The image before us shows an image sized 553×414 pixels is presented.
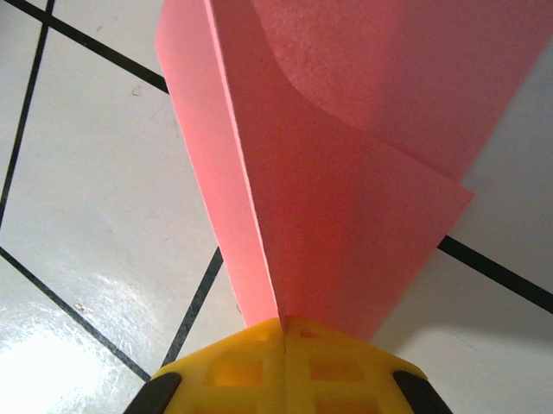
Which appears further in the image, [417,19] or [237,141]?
[237,141]

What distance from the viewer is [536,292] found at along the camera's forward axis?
0.080 meters

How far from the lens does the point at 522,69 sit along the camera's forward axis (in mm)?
73

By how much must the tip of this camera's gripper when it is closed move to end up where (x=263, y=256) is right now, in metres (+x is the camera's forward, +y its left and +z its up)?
(0.006, 0.006, 0.021)

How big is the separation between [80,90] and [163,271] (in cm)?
7.2

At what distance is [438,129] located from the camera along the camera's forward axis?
7.8 centimetres

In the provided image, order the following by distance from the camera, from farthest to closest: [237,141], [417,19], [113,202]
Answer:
[113,202], [237,141], [417,19]

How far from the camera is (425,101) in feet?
0.254

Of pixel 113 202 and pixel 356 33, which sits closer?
pixel 356 33

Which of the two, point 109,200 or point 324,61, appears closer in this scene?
point 324,61

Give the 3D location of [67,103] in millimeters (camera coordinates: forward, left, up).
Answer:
(125, 77, 40)

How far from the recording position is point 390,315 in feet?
0.300

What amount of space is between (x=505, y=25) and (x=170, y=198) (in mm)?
100

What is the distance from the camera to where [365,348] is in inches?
2.83

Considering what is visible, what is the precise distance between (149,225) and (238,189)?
0.039 m

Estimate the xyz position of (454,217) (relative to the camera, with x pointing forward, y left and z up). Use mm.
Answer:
(83, -44, -2)

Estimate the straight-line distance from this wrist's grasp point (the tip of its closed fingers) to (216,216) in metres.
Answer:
0.041

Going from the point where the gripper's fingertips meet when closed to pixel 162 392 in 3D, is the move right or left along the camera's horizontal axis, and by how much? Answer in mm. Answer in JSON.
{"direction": "left", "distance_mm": 22}

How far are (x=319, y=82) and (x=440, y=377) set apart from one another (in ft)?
0.273

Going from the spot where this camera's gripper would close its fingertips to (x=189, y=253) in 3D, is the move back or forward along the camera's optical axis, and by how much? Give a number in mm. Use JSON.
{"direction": "forward", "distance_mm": 21}

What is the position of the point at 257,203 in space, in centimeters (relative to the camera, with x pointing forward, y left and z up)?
(9.5, 0.5, 0.2)

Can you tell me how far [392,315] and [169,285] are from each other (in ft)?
0.242

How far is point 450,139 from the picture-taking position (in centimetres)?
7.9

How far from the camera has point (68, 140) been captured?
12.7 cm

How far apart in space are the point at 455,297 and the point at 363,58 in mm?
64

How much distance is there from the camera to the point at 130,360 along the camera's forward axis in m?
0.131

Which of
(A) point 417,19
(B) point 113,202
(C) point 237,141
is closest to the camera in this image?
(A) point 417,19
